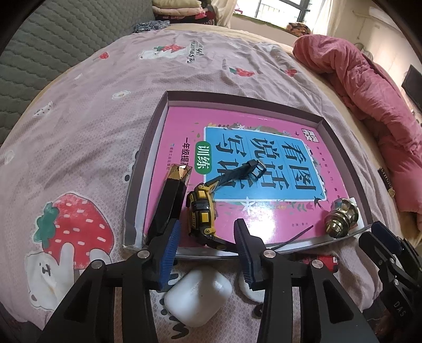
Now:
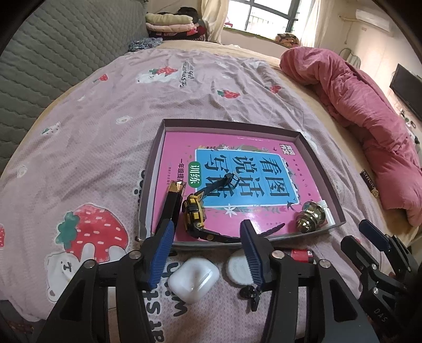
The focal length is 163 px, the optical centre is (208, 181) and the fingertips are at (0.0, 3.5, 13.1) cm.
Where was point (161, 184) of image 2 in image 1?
[159, 168]
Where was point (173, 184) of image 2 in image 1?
[174, 169]
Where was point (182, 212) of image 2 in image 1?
[186, 207]
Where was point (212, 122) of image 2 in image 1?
[225, 96]
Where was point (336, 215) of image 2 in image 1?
[363, 215]
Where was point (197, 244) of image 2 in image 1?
[203, 252]
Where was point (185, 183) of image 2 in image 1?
[190, 168]
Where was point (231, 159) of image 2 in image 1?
[248, 141]
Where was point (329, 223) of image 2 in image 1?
[359, 226]
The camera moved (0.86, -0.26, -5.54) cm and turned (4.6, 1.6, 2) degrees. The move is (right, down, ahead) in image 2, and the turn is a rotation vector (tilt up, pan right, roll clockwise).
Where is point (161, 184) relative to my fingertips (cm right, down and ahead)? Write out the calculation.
Match in image 1: (159, 168)
Lens distortion: small
Without the rotation = (159, 168) rotated by (-4.6, -1.6, -2) degrees = (154, 183)
Disparity in x = 154 - 161 = -7 px, too small to triangulate
Depth ≈ 23.3 cm
Right of the camera ≈ -7.0 cm
Down from the camera ≈ 0.4 cm
Offset = (right, down, depth) - fingertips = (-7.0, 0.4, 23.3) - (0.0, 3.5, 13.1) = (-7.0, -3.1, 10.2) cm
Between the fingers? no
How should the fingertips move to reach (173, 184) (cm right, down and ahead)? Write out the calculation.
Match in image 1: (174, 169)
Lens distortion: small
Without the rotation = (174, 169) rotated by (-4.6, -1.6, -2) degrees = (169, 183)
Disparity in x = 169 - 173 = -4 px, too small to triangulate
Depth ≈ 21.1 cm
Right of the camera = (x - centre x) * depth / focal length = (173 - 208) * 21.1 / 163 = -4.5 cm
Down from the camera = (y - centre y) * depth / focal length = (184 - 181) * 21.1 / 163 = 0.4 cm
Offset = (right, down, depth) - fingertips = (-4.5, 0.4, 21.1) - (0.0, 3.5, 13.1) = (-4.5, -3.1, 8.0) cm
Between the fingers? no
